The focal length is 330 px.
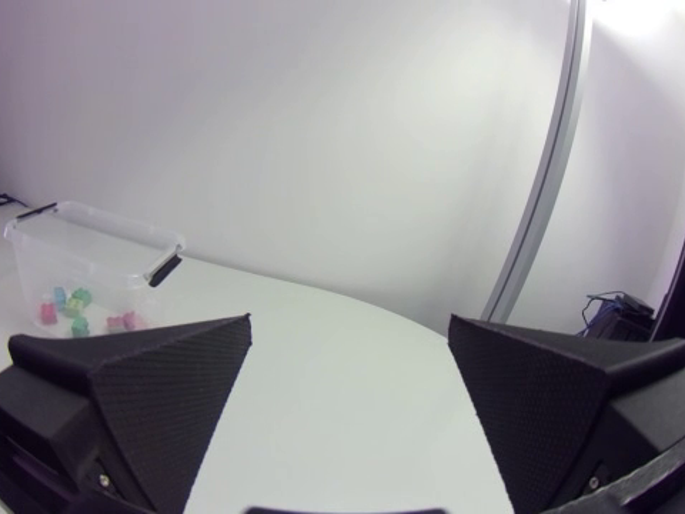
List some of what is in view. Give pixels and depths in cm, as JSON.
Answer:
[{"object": "container", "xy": [90, 244], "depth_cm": 46.6}]

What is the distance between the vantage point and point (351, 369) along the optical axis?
1.925 feet

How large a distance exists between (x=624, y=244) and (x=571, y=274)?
0.358 metres

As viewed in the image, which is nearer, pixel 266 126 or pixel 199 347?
pixel 199 347

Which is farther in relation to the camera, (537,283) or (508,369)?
(537,283)

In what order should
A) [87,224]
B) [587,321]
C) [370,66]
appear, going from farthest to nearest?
[587,321] → [370,66] → [87,224]

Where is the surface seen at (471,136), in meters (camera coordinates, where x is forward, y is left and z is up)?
(0.802, -0.356, 0.331)

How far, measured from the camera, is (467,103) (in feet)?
2.519

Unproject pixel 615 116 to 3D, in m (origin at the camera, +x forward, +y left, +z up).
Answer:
(0.785, -0.998, 0.501)

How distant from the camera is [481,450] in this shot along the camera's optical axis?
43.5cm

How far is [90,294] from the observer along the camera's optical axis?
0.337m

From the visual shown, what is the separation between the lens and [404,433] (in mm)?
455

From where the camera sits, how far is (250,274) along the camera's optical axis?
0.843 m

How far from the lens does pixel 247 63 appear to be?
2.206ft

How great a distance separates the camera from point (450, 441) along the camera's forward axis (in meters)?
0.448

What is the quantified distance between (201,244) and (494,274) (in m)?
0.890

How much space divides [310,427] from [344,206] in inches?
22.19

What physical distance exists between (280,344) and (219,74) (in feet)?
2.127
